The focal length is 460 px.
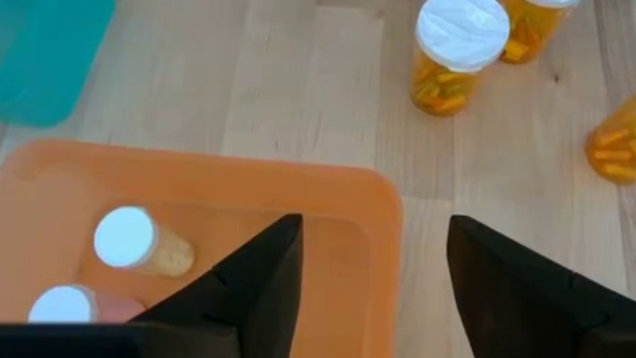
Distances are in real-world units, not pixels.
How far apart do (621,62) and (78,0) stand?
13.71 inches

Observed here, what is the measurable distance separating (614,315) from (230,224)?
0.227 meters

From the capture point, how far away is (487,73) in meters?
0.291

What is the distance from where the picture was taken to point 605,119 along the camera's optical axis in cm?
27.6

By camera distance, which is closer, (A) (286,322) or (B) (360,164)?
(A) (286,322)

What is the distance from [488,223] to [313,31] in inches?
6.66

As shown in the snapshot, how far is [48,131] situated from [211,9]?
135 millimetres

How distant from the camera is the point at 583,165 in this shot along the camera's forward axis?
0.877 feet

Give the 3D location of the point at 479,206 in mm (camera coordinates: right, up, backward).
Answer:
(94, -16, -264)

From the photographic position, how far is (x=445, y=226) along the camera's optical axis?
10.28 inches

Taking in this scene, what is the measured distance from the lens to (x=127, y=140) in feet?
0.958

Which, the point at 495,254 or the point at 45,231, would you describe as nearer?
the point at 495,254

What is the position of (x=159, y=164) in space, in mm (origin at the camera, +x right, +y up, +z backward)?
(-78, 7, -229)

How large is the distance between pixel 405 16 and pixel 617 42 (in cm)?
14.2

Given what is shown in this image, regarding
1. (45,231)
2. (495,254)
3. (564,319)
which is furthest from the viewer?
(45,231)

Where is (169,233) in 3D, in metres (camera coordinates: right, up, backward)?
(-0.074, -0.027, -0.232)

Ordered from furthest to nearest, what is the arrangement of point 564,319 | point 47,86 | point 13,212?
1. point 47,86
2. point 13,212
3. point 564,319

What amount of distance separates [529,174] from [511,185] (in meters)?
0.014

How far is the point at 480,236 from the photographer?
0.303ft

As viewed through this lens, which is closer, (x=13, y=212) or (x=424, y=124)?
(x=13, y=212)

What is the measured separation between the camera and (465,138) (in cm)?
27.7

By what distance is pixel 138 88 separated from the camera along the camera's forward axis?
0.303m

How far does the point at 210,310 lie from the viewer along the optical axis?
6.4 cm
